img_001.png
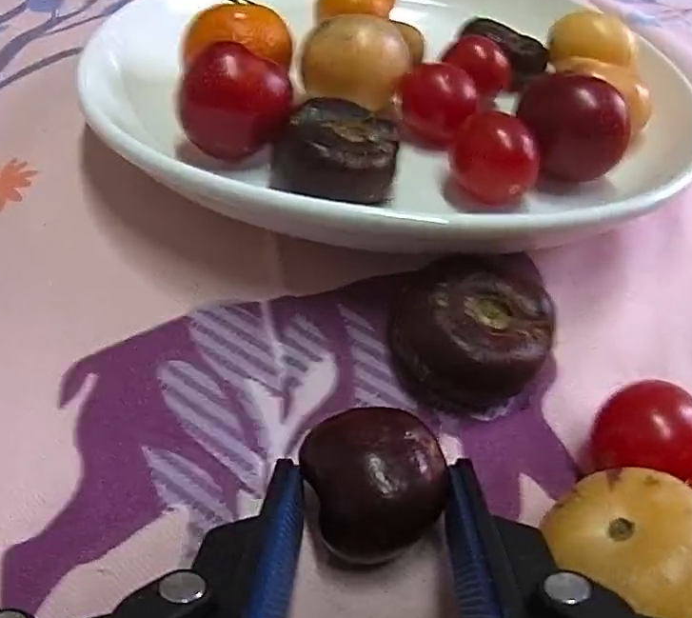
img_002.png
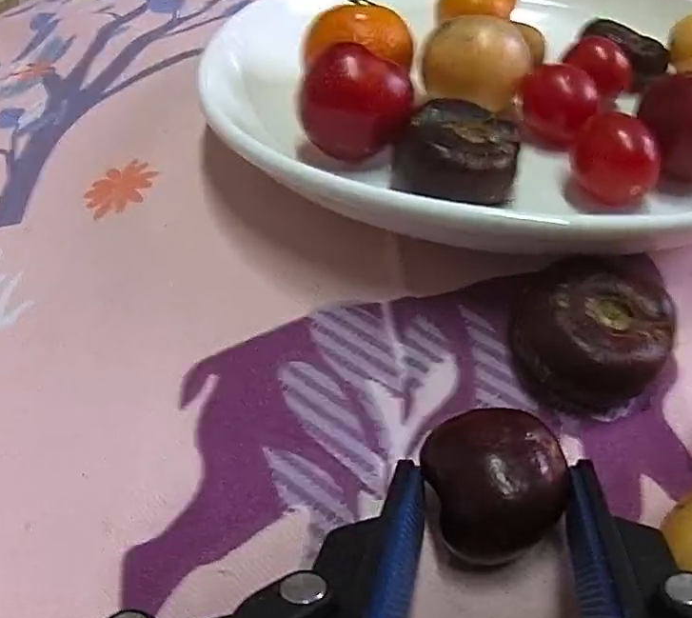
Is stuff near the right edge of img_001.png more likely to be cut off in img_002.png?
yes
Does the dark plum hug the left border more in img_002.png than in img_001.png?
no
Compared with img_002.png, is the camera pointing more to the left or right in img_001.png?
right
